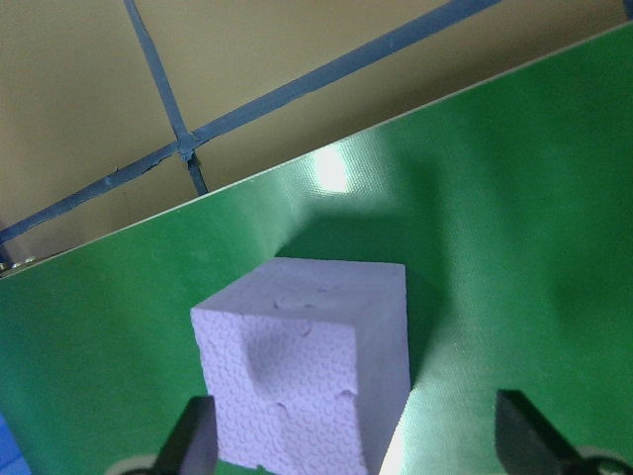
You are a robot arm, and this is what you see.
Where along the depth axis is the purple block at <307, 372>, counting from the camera? Measure in m. Round it.
0.15 metres.

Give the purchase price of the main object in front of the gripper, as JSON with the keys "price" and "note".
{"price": null, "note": "The price can't be told from the photo."}

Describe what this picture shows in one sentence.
A light purple block with worn edges sits on a glossy green surface, with dark gripper tips at the bottom edge of the view.

Given the spot at <38, 34> and the spot at <404, 104>, return the one closer to the camera.
The spot at <404, 104>.

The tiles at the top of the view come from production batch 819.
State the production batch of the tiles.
Batch 819

Compute the norm of the vector from the purple block at <307, 372> to the spot at <404, 104>. Measure in m. Round it.
0.15 metres.

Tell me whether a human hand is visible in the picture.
No, there is no human hand in view.

